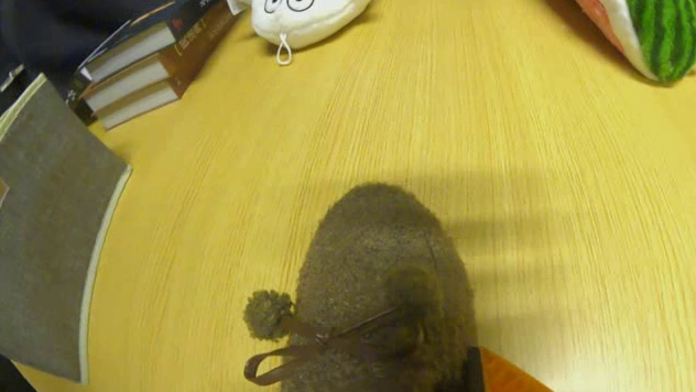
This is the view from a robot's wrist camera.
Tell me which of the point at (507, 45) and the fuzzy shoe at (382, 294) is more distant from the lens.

point at (507, 45)

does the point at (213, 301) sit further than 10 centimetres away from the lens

yes

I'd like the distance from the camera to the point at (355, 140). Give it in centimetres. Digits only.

28.5

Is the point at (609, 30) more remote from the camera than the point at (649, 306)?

yes

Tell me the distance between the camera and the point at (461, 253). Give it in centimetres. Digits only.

20.1

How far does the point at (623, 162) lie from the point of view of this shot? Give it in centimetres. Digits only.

20.0

